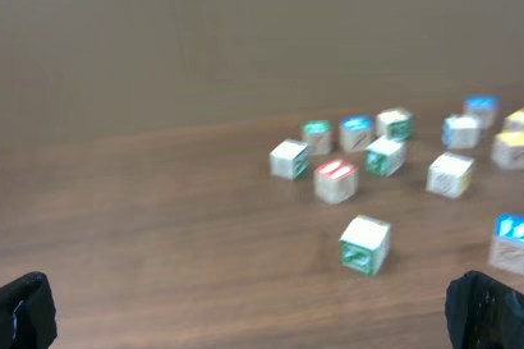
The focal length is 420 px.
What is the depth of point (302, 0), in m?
0.57
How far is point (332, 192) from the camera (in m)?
0.42
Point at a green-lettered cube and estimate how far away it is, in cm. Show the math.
Position in the image: (386, 151)
Opposite edges: (385, 138), (385, 177)
Size in the image = 177 - 138 = 39 px
True size ≈ 4.4 cm
Depth = focal length · true size / size in the image = 420 · 4.4 / 39 = 47.4 cm
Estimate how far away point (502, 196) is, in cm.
41.0
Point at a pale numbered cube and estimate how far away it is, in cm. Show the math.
Position in the image: (516, 248)
Opposite edges: (512, 271), (523, 217)
Size in the image = √((523 - 512)² + (271 - 217)²) = 55 px
True size ≈ 4.3 cm
Depth = focal length · true size / size in the image = 420 · 4.3 / 55 = 32.8 cm
